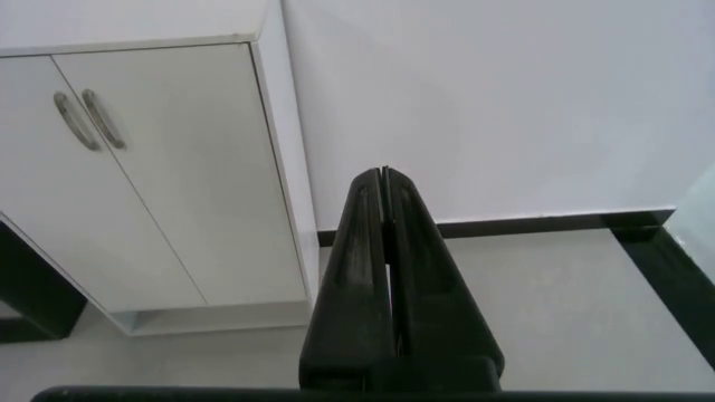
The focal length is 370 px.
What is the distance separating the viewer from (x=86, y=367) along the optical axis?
954 millimetres

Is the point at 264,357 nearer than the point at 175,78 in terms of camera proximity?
No

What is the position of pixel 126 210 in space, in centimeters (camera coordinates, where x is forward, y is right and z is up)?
(67.3, -42.0, -2.2)

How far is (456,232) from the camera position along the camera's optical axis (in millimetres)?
1202

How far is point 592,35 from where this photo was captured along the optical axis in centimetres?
79.1

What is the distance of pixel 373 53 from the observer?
0.786 meters

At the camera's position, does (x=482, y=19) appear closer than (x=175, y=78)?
No

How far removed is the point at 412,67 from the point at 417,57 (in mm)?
24

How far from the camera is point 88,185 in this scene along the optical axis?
609 millimetres

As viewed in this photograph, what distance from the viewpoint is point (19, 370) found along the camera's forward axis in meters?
0.949

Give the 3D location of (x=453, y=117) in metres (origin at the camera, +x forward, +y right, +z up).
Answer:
(0.923, 0.252, 0.206)

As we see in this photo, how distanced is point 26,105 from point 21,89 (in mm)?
25

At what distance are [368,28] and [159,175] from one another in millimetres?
494

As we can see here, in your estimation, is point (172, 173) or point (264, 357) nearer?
point (172, 173)

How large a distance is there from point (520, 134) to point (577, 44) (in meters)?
0.251

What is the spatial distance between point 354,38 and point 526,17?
0.362m

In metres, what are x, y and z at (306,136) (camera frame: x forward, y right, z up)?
(0.931, -0.120, 0.158)

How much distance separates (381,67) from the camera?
2.660ft

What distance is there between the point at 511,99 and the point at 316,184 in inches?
22.18

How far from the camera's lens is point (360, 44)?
0.770 meters

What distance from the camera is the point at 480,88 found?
0.870 m
